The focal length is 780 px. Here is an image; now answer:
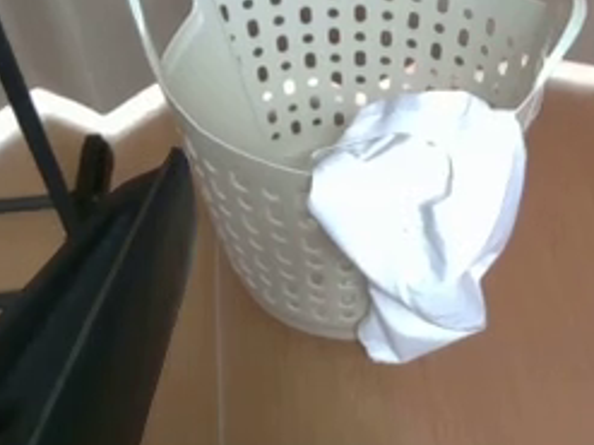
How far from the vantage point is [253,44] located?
100.3 centimetres

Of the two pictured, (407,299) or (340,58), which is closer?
(407,299)

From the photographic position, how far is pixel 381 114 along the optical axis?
770 mm

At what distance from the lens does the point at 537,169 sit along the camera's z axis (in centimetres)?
113.8

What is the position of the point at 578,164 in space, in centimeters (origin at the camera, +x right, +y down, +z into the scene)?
(43.2, -8.9, 115.3)

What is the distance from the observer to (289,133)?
3.630 ft

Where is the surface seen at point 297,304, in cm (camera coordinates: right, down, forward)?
(0.3, 9.3, 89.9)

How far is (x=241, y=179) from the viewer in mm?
751

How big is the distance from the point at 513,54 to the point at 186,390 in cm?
54.7

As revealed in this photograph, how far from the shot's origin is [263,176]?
719 mm

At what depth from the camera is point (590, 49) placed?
125.6 cm

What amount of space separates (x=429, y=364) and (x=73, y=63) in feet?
2.181

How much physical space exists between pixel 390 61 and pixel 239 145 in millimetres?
229

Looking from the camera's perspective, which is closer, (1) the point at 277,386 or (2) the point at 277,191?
(2) the point at 277,191

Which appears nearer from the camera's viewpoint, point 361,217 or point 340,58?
point 361,217

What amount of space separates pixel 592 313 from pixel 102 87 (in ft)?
2.542

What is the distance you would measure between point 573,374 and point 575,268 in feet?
0.564

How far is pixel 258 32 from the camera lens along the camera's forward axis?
0.996 metres

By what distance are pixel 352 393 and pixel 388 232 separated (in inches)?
12.56

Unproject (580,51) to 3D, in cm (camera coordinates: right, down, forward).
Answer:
(47.5, -28.7, 125.4)

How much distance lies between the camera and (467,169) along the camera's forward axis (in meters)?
0.655
